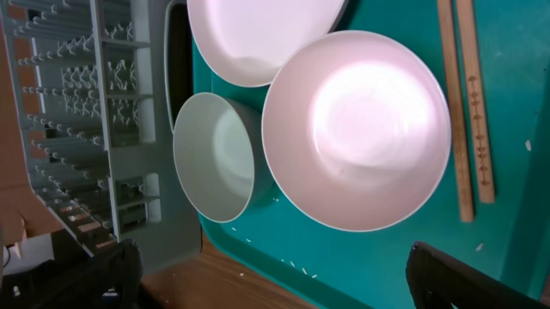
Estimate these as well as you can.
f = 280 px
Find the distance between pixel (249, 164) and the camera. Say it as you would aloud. twenty-nine centimetres
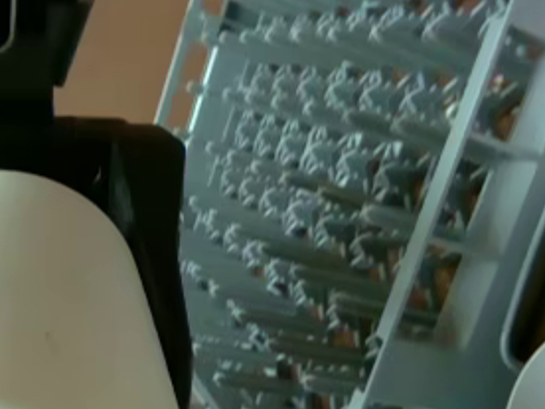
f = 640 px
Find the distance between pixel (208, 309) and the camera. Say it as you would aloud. sixty-two centimetres
